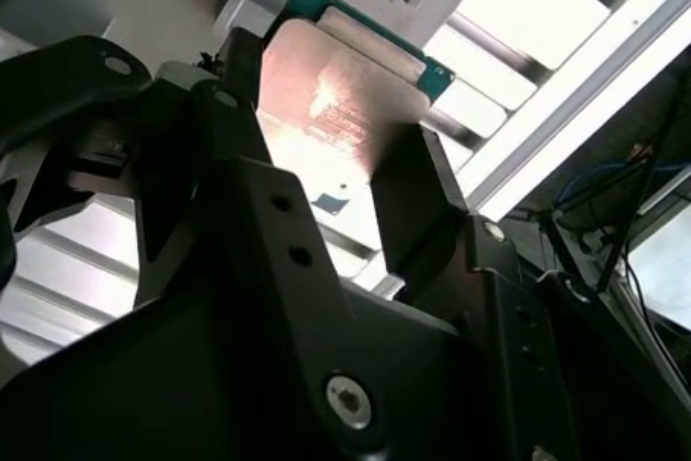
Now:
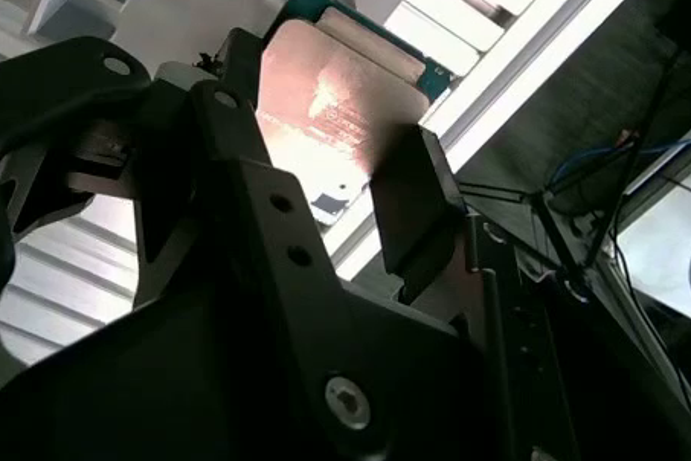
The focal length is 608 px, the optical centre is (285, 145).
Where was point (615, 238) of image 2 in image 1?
[626, 257]
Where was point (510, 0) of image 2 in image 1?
[545, 54]
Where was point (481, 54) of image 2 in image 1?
[509, 113]
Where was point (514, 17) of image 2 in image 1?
[550, 72]
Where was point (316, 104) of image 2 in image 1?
moved
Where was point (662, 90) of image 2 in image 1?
[676, 104]
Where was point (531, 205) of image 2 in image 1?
[539, 223]
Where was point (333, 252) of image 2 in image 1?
hidden
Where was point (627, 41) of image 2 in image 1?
hidden
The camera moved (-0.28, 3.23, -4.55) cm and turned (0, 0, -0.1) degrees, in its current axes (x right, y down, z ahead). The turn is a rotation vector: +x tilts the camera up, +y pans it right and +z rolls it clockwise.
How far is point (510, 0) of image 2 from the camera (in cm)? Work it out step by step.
Same point in image 1: (545, 54)
Lens distortion: small
Without the rotation = (545, 54) rotated by (0, 0, 0.1) degrees = (545, 54)
Shift in y = 54 - 0 = 54 px
Pixels from centre = 54 - 145 = -91 px
Depth = (focal length · move down - pixels from centre · move ahead) / shift = (608 · 3.23 - (-91) · (-4.55)) / 54 = (1963.84 - 414.05) / 54 = 1549.79 / 54 = 28.7 cm
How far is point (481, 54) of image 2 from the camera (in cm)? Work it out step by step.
Same point in image 1: (509, 113)
Lens distortion: small
Without the rotation = (509, 113) rotated by (0, 0, 0.1) degrees = (509, 113)
Shift in y = 113 - 54 = 59 px
Pixels from centre = 113 - 145 = -32 px
Depth = (focal length · move down - pixels from centre · move ahead) / shift = (608 · 3.23 - (-32) · (-4.55)) / 59 = (1963.84 - 145.6) / 59 = 1818.24 / 59 = 30.8 cm
